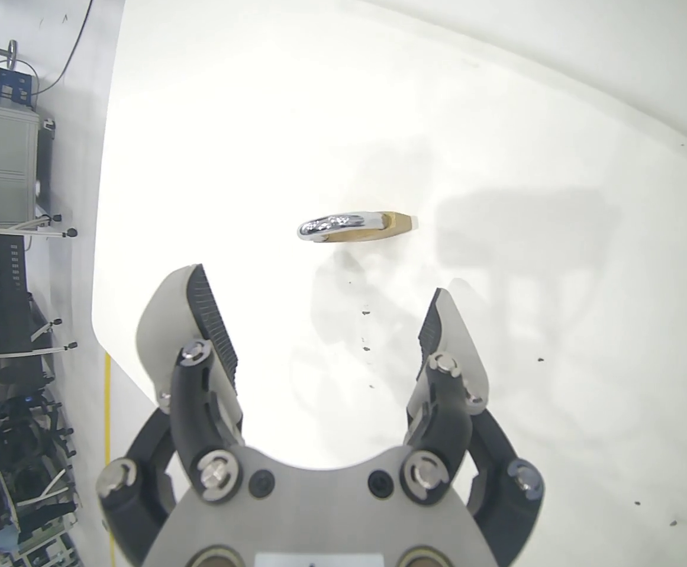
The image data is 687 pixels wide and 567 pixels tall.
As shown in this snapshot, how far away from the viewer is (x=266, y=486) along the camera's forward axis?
60mm

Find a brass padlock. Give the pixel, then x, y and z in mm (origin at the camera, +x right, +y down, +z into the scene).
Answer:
(355, 227), at (5, -22, 114)

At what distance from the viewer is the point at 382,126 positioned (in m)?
0.16

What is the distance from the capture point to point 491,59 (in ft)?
0.43

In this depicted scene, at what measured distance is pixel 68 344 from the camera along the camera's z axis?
2.24 m

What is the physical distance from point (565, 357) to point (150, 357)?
0.18 m

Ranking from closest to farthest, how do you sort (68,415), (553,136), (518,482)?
(518,482) → (553,136) → (68,415)

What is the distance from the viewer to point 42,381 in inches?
103.08

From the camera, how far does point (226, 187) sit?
8.35 inches

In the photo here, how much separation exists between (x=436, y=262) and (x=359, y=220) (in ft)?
0.21

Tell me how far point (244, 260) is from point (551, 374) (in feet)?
0.67

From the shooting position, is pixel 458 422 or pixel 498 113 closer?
pixel 458 422

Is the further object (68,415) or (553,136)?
(68,415)

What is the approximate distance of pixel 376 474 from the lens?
62 mm

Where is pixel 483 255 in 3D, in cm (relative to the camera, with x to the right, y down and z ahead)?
(7.1, -1.4, 14.6)

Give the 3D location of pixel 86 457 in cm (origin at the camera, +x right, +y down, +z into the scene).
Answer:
(-265.9, 180.5, 257.2)

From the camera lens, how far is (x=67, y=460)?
9.293 ft

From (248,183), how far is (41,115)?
11.090ft
